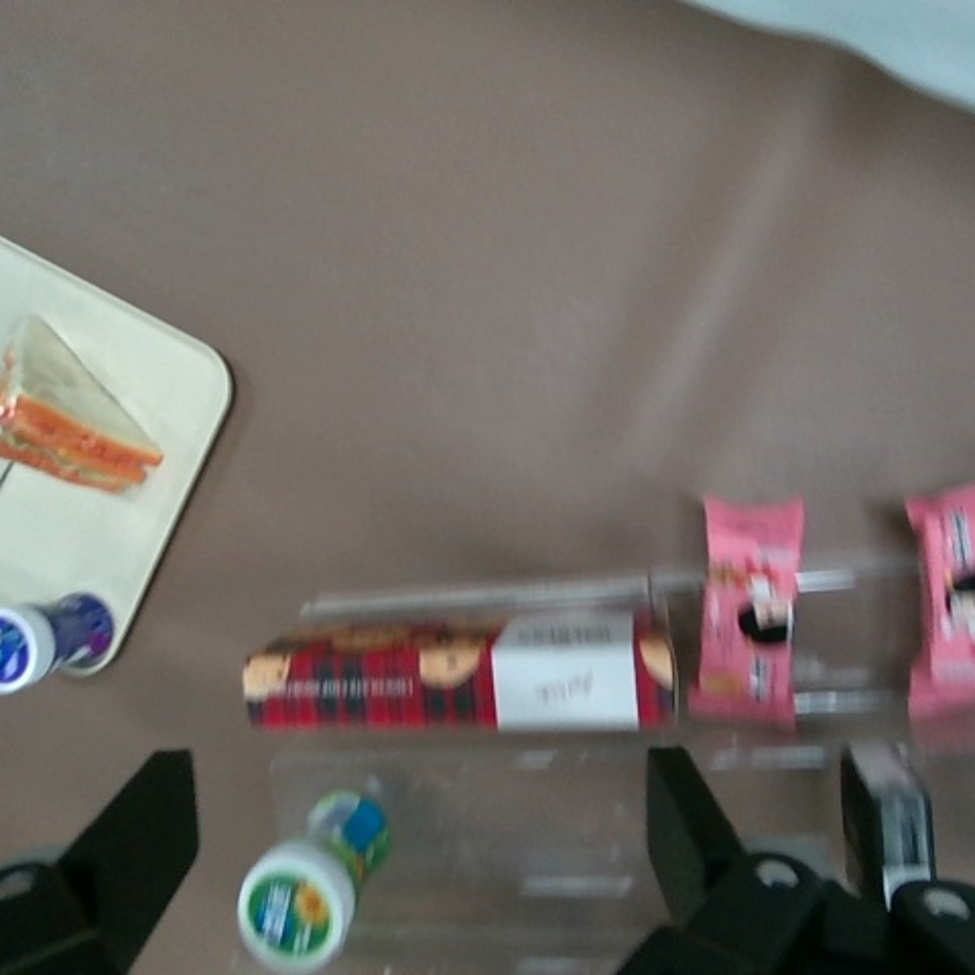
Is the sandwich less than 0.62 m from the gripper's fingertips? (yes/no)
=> Yes.
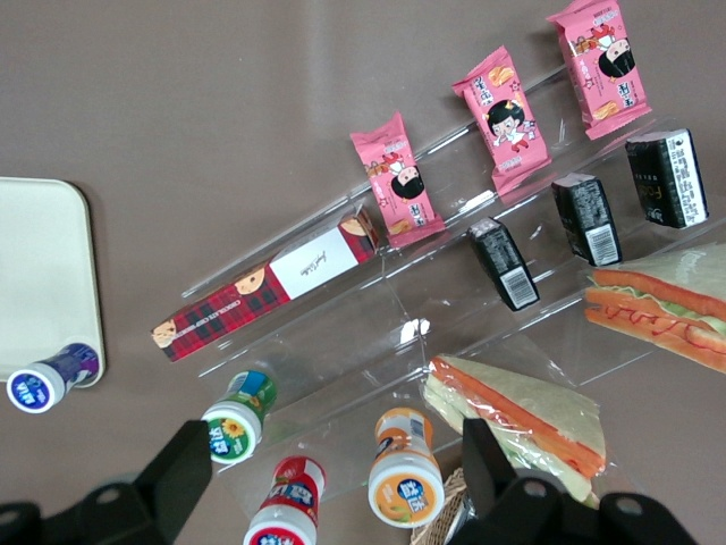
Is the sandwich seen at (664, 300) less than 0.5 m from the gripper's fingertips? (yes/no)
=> Yes.
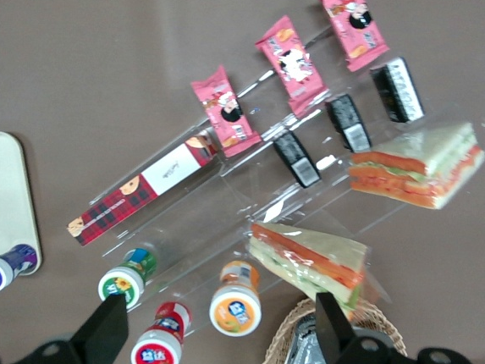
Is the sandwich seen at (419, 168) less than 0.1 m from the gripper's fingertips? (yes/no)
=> No.
